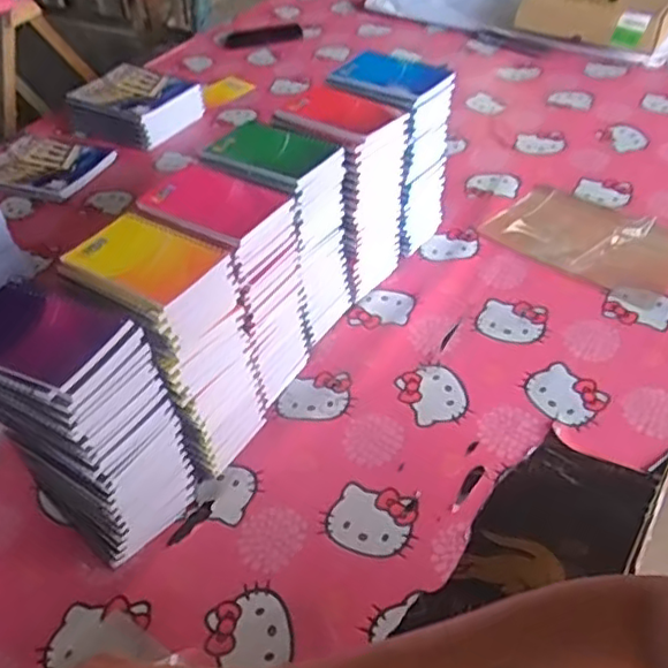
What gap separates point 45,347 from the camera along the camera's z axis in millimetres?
526

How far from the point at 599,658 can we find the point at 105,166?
3.614ft

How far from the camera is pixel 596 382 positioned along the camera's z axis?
776mm

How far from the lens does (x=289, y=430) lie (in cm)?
75.5

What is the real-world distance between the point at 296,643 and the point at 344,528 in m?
0.11

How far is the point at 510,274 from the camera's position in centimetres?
92.6

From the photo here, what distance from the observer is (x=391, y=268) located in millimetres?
933

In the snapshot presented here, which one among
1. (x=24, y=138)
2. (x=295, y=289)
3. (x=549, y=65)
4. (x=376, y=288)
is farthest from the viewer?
(x=549, y=65)

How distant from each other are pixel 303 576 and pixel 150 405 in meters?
0.20

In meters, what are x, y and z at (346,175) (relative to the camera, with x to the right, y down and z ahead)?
(0.013, -0.172, 0.765)

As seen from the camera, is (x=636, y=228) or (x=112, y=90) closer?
(x=636, y=228)

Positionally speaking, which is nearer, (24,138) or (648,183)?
(648,183)

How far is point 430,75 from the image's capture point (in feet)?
2.78

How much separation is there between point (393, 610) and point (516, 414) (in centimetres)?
25.9

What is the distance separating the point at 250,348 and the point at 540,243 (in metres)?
0.48

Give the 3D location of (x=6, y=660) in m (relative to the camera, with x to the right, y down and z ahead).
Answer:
(-0.277, 0.276, 0.595)

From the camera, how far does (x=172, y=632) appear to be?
1.983ft

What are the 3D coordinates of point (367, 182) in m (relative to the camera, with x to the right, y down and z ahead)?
(0.038, -0.170, 0.789)

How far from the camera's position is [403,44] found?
1590mm

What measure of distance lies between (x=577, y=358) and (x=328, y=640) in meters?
0.43

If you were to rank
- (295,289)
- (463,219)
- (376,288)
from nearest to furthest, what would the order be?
(295,289) < (376,288) < (463,219)

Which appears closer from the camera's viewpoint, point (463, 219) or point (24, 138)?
point (463, 219)

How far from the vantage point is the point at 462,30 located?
5.108 feet
